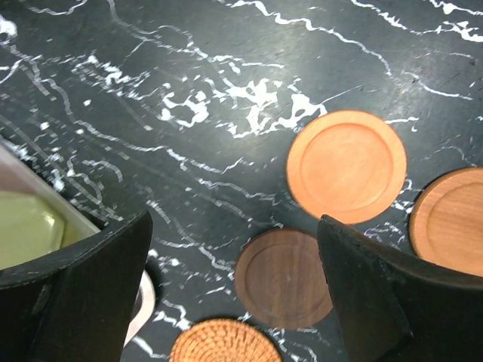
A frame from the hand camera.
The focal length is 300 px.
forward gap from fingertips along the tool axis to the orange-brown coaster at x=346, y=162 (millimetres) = 79
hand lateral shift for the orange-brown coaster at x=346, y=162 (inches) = right 3.4
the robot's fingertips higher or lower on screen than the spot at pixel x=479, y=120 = lower
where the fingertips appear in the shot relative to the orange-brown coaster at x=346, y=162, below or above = below
